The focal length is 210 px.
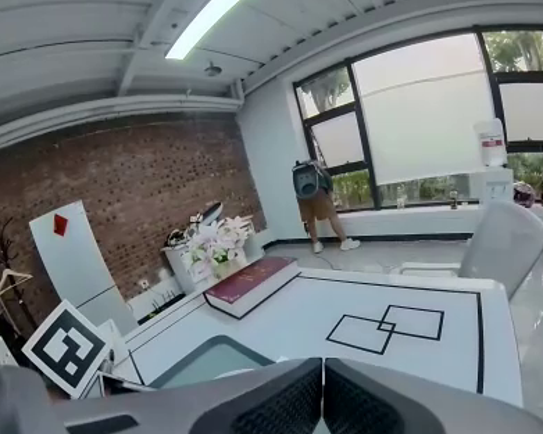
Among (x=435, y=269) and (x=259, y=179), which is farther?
(x=259, y=179)

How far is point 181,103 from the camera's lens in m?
2.929

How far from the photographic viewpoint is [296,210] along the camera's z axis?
3556 mm

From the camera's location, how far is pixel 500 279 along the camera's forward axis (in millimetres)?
309

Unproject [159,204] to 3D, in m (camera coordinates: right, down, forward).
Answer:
(-1.543, -0.205, 2.888)

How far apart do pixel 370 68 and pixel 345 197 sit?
1.903 meters

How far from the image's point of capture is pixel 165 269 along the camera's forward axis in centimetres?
280.1

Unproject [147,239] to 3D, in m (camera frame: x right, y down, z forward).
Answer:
(-1.646, 0.239, 2.722)

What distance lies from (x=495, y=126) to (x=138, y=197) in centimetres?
404.0

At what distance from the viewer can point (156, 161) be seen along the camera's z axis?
9.609 feet

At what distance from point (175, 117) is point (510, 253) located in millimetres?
3883

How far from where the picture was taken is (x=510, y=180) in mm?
1171

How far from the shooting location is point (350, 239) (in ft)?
8.922

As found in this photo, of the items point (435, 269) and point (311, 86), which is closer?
point (435, 269)

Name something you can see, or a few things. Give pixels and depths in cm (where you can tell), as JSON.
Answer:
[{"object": "strip ceiling light", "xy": [217, 9]}, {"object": "brick wall", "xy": [150, 180], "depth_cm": 285.2}]

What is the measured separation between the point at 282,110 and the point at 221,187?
156.5 centimetres

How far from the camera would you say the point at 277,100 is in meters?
3.276

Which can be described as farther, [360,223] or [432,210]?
[360,223]
